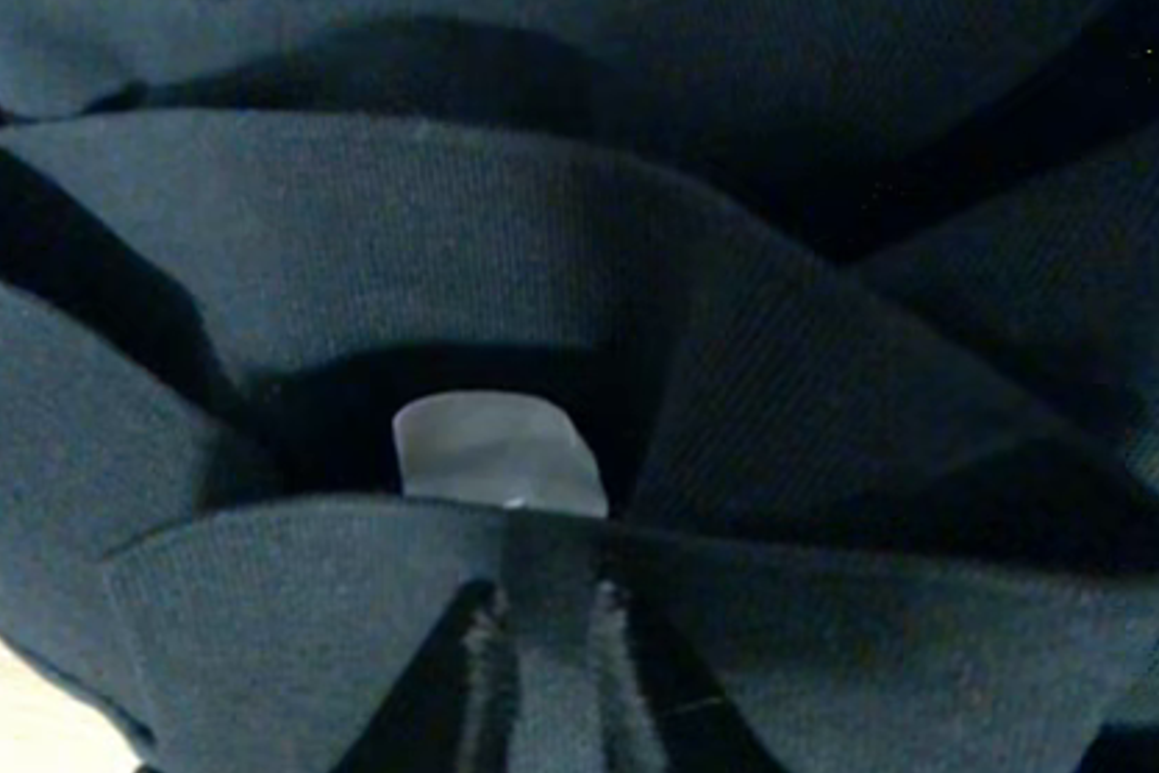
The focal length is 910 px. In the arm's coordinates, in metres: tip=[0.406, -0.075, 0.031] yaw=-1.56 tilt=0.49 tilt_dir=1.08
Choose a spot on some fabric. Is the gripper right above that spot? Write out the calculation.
Fabric: at (482, 98)
Where the gripper would land: (543, 625)
Gap right in the picture ≈ -0.025 m
Gap up in the picture ≈ 0.054 m
Picture right, in the arm's axes = (cos(yaw), sin(yaw)) = (cos(-1.56), sin(-1.56)) = (0.011, -1.000)
Picture up, in the arm's axes = (-sin(yaw), cos(yaw)) = (1.000, 0.011)
Move = gap right × picture right + gap up × picture up = -0.025 × (0.011, -1.000) + 0.054 × (1.000, 0.011) = (0.054, 0.026) m
Goal = tip + move = (0.406, -0.075) + (0.054, 0.026) = (0.460, -0.049) m
Length of the move = √(0.054² + 0.026²) = 0.060 m
Lined up (within 0.02 m)? 0.060 ≥ 0.02, so no
